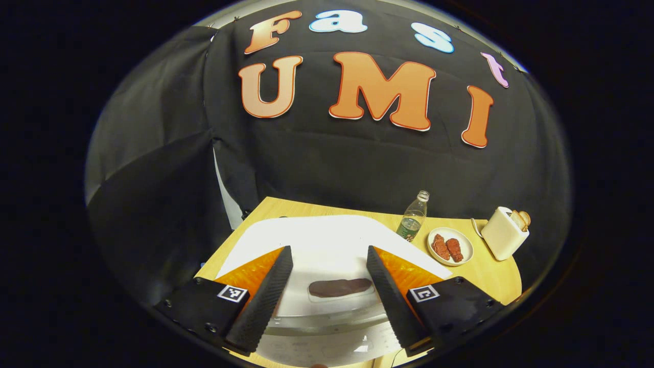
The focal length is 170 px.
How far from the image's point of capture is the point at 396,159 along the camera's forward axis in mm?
526

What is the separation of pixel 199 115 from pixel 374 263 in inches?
34.48

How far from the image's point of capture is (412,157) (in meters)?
0.510

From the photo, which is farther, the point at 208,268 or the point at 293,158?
the point at 293,158

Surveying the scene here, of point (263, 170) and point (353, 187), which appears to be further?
point (263, 170)

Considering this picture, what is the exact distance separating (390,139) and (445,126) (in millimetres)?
224

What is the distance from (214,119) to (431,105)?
0.903 m

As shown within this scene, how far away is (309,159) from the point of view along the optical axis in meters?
0.598

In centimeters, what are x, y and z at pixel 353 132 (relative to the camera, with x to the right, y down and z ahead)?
(8.9, -19.9, 50.8)

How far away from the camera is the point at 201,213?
2.128 ft

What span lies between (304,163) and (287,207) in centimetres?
21.7

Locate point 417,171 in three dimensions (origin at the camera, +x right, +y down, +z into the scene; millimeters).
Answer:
(335, -57, 532)

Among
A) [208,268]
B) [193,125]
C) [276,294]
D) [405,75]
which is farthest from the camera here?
[193,125]

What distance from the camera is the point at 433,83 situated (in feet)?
1.148

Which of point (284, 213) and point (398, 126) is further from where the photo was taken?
point (284, 213)

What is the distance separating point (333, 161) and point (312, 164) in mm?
81

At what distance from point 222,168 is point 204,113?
353 millimetres

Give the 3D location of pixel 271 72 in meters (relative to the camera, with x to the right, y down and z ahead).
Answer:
(-0.202, -0.466, 0.433)

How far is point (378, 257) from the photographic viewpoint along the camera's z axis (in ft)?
0.403

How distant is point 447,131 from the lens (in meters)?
0.430

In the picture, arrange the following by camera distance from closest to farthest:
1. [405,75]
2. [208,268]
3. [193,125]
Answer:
[208,268] → [405,75] → [193,125]

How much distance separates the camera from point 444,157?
0.482m

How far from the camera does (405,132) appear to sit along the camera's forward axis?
0.470 metres
